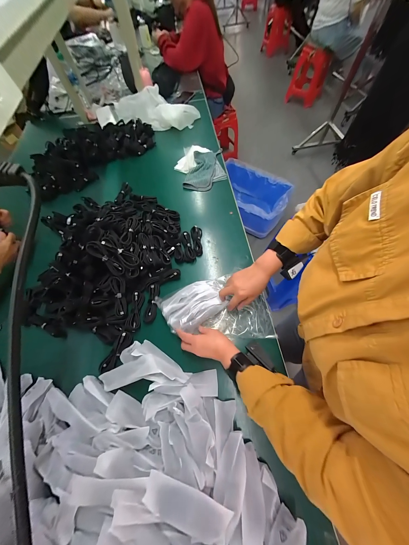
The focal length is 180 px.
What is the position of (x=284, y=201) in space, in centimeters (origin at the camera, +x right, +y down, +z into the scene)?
(58.1, -51.5, 134.2)

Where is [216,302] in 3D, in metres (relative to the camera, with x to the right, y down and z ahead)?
(0.035, 0.085, 0.521)

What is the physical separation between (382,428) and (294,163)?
7.602 ft

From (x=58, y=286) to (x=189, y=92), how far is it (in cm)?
126.4

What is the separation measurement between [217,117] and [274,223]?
102.0 centimetres

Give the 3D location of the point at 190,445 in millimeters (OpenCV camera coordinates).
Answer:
(-28, 340, 365)

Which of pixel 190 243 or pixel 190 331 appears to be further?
pixel 190 243

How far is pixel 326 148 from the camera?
1845 millimetres

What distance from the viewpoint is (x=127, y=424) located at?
40.7cm

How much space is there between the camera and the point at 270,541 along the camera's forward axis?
1.032 ft

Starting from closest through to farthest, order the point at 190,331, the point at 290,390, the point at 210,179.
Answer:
the point at 290,390 < the point at 190,331 < the point at 210,179

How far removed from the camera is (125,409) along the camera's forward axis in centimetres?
42.4

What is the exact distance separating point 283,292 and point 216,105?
1.47m

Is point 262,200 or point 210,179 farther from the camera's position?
point 262,200

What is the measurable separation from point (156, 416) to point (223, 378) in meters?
0.17

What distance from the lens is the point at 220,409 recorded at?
421 mm

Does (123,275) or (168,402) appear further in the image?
(123,275)

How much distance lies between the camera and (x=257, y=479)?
14.39 inches

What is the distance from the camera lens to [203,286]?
53.5 centimetres

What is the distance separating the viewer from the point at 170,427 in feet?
1.24

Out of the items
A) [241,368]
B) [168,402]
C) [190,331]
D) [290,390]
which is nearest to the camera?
[290,390]

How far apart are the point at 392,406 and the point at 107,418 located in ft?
1.64

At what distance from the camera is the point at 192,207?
0.95m
